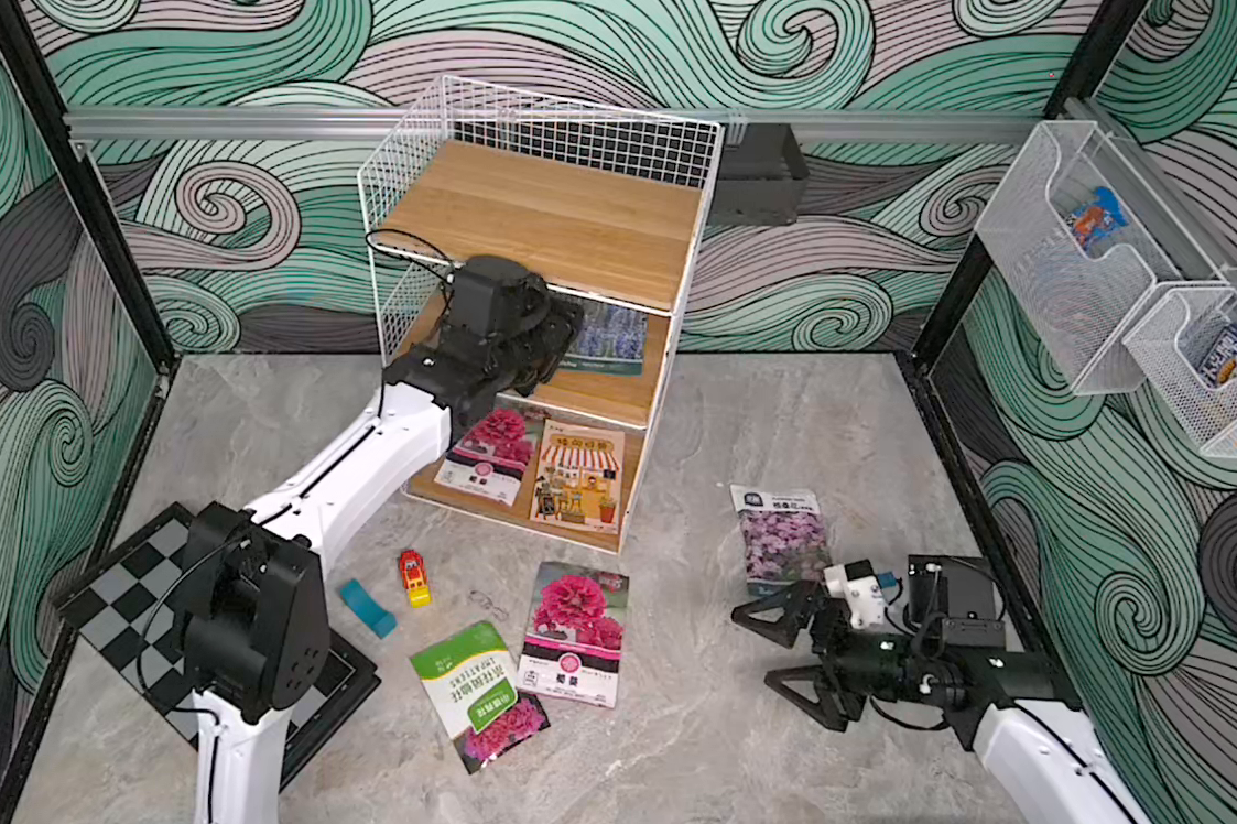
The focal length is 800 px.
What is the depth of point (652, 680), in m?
0.909
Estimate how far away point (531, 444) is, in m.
1.108
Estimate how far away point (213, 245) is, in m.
1.128
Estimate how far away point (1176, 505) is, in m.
0.816
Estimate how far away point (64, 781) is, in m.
0.838
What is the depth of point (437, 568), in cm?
100.3
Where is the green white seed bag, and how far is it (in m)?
(470, 678), 0.905 m
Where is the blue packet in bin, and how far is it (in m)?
(1230, 353), 0.688 m
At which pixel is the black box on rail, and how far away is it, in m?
(765, 175), 0.973 m
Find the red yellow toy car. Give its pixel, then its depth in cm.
(412, 565), 97.7 cm
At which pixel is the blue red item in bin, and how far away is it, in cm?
(1099, 216), 84.6 cm
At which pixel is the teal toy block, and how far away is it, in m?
(350, 591), 0.968 m
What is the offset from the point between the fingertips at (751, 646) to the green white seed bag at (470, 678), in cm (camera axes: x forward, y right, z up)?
10.1, -28.7, -6.4
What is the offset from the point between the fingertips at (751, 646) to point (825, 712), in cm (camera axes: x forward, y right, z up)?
-5.8, 5.1, -4.5
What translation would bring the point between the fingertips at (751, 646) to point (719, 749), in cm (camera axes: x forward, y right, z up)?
5.6, -1.7, -12.7
